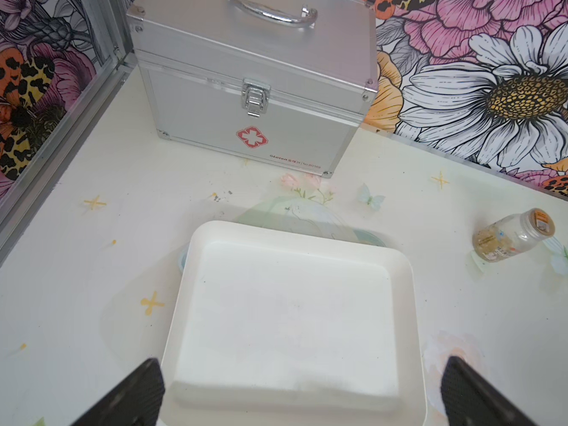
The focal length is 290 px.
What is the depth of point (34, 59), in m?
0.345
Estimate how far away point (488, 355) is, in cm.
37.5
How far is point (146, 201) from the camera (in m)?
0.351
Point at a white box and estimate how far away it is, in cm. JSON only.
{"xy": [294, 422], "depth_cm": 29.3}
